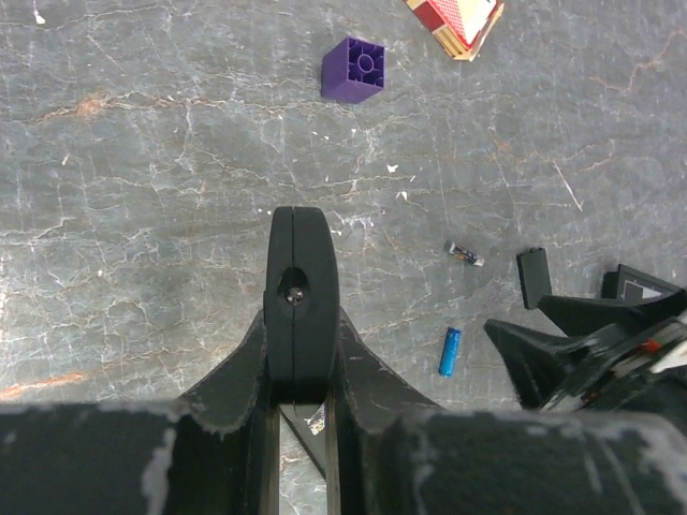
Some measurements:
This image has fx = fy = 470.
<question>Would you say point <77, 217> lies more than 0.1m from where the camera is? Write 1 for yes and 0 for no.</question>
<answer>1</answer>
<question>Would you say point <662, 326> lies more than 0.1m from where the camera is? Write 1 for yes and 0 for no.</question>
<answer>1</answer>
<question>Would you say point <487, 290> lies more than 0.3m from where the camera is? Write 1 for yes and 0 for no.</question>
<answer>1</answer>
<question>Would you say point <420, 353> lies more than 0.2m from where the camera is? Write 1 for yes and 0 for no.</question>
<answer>1</answer>
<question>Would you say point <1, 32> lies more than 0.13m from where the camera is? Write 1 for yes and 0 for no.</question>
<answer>1</answer>
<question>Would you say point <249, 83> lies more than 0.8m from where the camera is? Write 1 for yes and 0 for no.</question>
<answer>0</answer>
